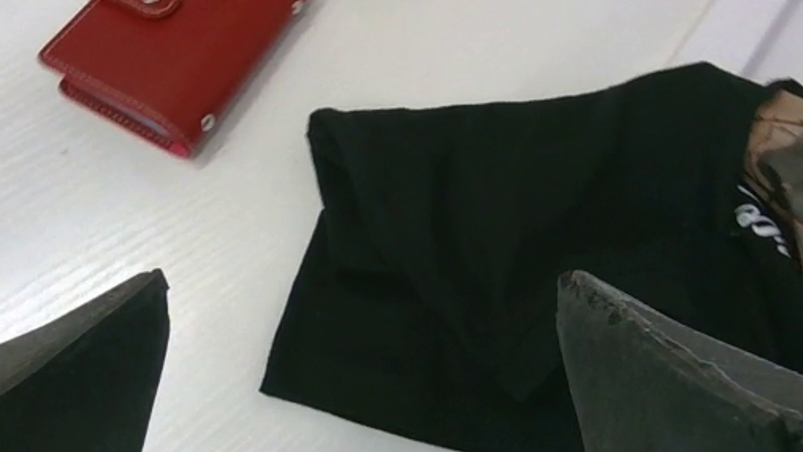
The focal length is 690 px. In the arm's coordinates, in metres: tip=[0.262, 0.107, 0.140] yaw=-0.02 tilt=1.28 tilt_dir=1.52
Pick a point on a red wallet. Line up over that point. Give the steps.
Red wallet: at (186, 15)
Where the gripper would land: (328, 373)
Gap right in the picture ≈ -0.068 m
Gap up in the picture ≈ 0.151 m
Picture right, in the arm's axes = (cos(yaw), sin(yaw)) = (cos(-0.02), sin(-0.02)) = (1.000, -0.020)
Picture up, in the arm's axes = (-sin(yaw), cos(yaw)) = (0.020, 1.000)
Move = gap right × picture right + gap up × picture up = -0.068 × (1.000, -0.020) + 0.151 × (0.020, 1.000) = (-0.065, 0.152) m
New position = tip + move = (0.262, 0.107) + (-0.065, 0.152) = (0.197, 0.259) m
Length of the move = √((-0.065)² + 0.152²) = 0.165 m
Already lined up (within 0.02 m)? 0.165 ≥ 0.02, so no
